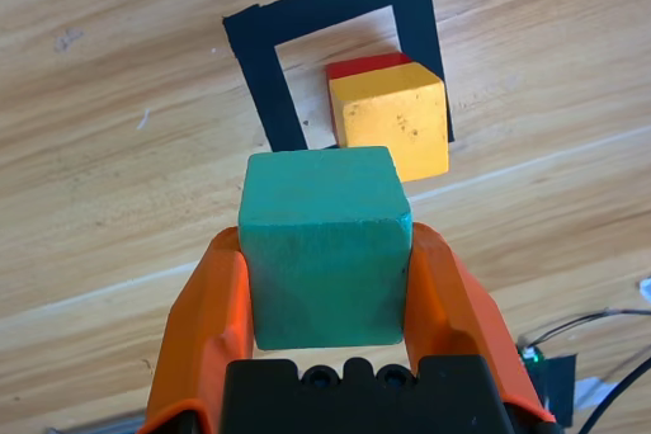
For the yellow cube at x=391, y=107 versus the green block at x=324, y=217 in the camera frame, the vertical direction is up.
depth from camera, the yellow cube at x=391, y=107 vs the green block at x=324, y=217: farther
